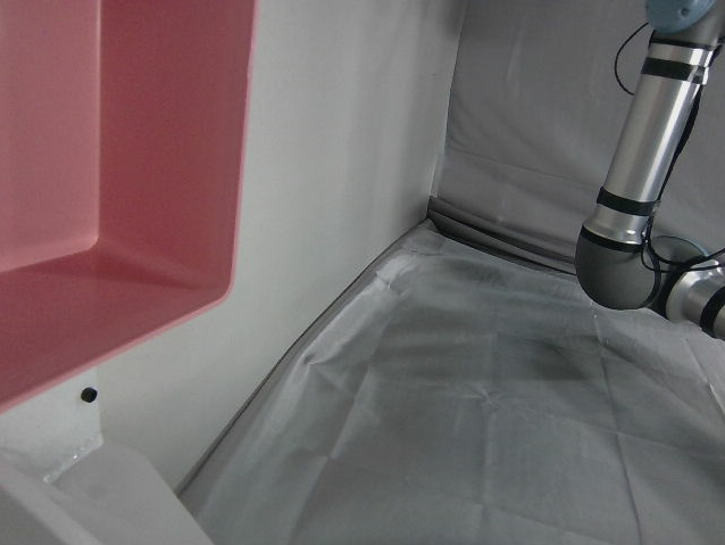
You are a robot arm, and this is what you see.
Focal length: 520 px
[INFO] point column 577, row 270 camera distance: 85.1 centimeters.
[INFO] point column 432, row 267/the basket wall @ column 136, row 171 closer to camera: The basket wall @ column 136, row 171.
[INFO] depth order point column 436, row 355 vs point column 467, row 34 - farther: Point column 467, row 34.
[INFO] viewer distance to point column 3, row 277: 29.8 centimeters.
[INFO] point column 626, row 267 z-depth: 78.9 centimeters.
